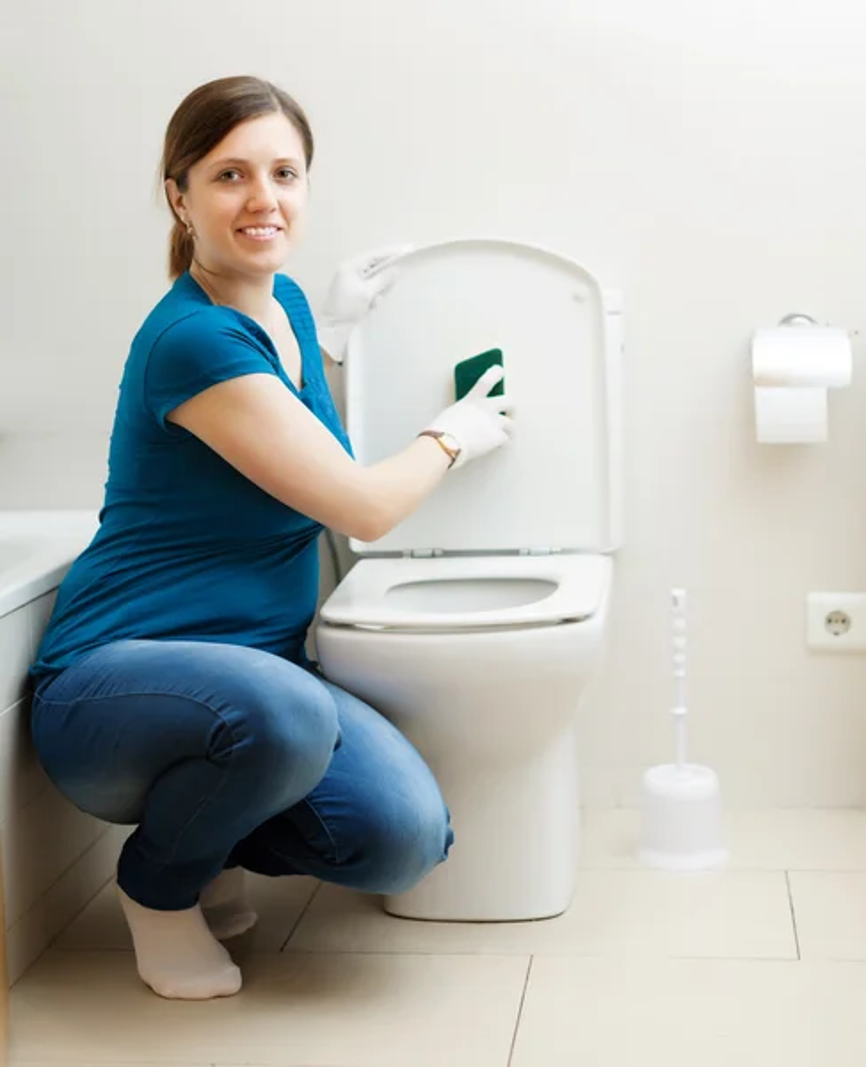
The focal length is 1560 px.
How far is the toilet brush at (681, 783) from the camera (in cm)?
210.0
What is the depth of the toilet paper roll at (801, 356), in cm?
210.0
